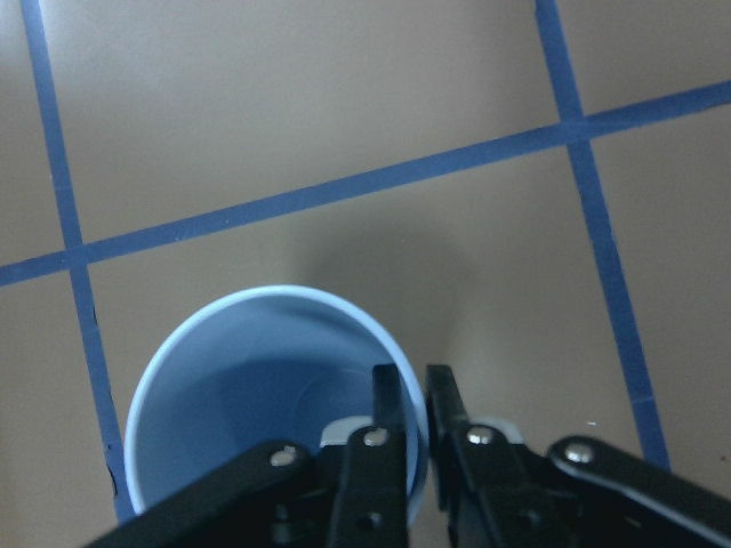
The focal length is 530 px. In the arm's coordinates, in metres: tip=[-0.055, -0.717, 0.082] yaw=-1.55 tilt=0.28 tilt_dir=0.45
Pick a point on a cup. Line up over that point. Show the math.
Cup: pixel (272, 362)
Spot straight below the gripper: (413, 401)
Offset right in the picture ~ -0.055 m
Offset up in the picture ~ 0.008 m
Picture right, in the arm's axes = (cos(yaw), sin(yaw)) = (cos(-1.55), sin(-1.55)) = (0.021, -1.000)
Picture up, in the arm's axes = (-sin(yaw), cos(yaw)) = (1.000, 0.021)
Move = offset right * picture right + offset up * picture up = -0.055 * (0.021, -1.000) + 0.008 * (1.000, 0.021) = (0.007, 0.055) m
Goal = tip + move = (-0.055, -0.717) + (0.007, 0.055) = (-0.048, -0.662) m
Distance to move = sqrt(0.007**2 + 0.055**2) = 0.055 m
Lined up before the move (within 0.02 m)? 0.055 >= 0.02, so no
